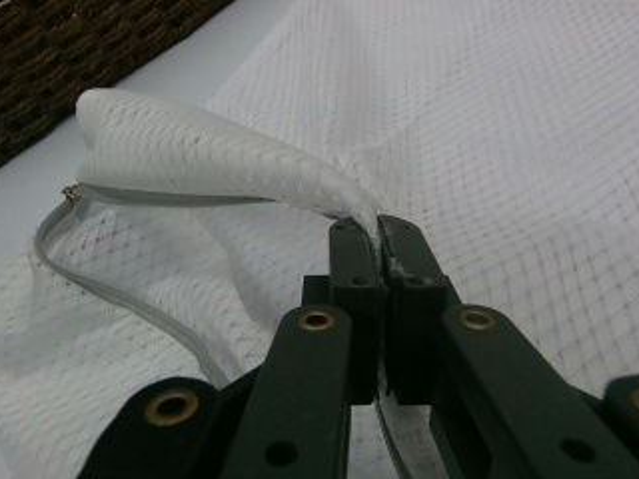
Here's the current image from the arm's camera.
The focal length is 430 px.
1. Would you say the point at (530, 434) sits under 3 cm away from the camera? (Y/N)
N
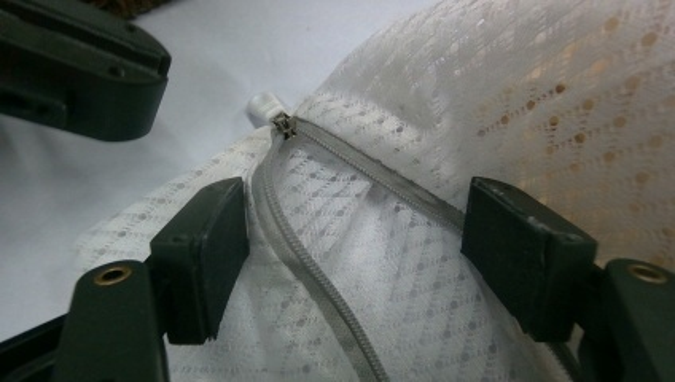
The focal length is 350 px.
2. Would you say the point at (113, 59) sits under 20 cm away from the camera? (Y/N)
Y
